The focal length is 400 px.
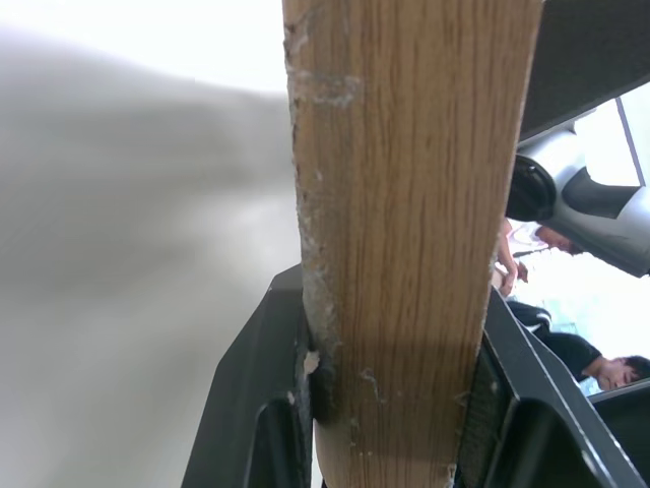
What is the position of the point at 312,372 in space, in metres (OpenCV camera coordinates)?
(-0.002, 0.021, 0.067)

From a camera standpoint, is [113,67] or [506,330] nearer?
[506,330]

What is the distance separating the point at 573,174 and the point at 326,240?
1.240 ft

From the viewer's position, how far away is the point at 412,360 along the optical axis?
6.1 centimetres

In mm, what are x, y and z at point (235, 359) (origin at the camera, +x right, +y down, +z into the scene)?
(-13, 17, 59)

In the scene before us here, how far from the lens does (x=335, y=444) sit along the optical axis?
7.3 centimetres

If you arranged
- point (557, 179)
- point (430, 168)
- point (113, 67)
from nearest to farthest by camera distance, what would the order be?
point (430, 168), point (113, 67), point (557, 179)

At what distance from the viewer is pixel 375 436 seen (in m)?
0.068

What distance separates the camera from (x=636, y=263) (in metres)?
0.319

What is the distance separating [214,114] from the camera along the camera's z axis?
0.691ft

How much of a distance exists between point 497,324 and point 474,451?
0.067 ft

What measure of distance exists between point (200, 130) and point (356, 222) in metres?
0.169

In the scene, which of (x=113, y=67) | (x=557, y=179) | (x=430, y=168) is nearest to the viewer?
(x=430, y=168)

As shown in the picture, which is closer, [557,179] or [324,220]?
[324,220]

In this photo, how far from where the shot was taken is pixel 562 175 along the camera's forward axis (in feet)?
1.141

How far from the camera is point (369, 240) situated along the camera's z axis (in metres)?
0.055

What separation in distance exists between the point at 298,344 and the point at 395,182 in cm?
2.8

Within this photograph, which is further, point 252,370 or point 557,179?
point 557,179

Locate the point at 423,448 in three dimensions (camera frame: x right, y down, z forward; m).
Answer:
(0.017, 0.035, 0.069)

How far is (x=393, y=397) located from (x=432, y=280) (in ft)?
0.071

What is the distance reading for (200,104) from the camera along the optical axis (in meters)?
0.204

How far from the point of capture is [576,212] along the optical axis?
34.3 centimetres
